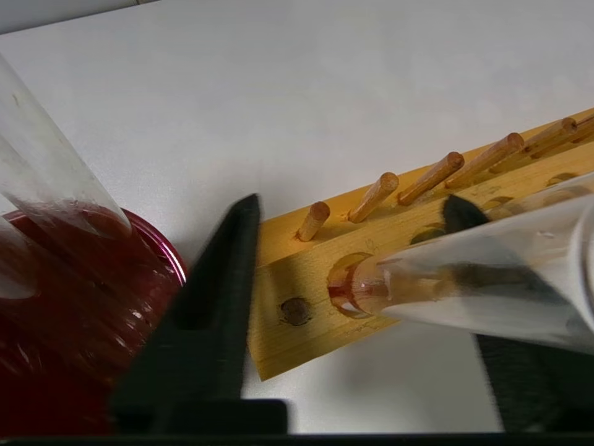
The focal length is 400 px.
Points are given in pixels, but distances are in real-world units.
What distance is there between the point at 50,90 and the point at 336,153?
0.168m

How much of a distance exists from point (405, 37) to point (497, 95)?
0.234 ft

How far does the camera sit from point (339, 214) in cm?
16.1

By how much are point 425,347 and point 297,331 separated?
0.389 ft

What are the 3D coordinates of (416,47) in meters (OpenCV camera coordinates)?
(0.078, -0.115, 0.256)

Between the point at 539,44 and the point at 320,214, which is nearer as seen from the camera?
the point at 320,214

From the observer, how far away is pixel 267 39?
0.818ft

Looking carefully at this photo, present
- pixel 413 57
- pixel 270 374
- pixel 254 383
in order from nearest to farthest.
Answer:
pixel 270 374 < pixel 254 383 < pixel 413 57

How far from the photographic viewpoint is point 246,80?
24.3 cm

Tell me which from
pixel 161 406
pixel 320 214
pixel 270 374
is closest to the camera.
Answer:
pixel 161 406

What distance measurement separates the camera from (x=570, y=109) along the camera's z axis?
0.834 feet

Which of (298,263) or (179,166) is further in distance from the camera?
(179,166)

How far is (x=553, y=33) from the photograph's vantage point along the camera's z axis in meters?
0.266

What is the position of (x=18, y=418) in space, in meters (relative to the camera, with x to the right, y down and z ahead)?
(-0.093, 0.065, 0.139)

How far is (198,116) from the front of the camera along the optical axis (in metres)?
0.236

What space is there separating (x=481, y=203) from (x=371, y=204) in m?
0.040

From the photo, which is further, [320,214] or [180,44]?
[180,44]

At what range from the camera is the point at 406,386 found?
0.697 ft

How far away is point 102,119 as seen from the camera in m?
0.232

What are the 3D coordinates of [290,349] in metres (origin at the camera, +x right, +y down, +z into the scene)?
(-0.002, 0.040, 0.128)

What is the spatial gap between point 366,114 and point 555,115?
5.09 inches

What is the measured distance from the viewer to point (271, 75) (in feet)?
0.802

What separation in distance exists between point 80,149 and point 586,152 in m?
0.248
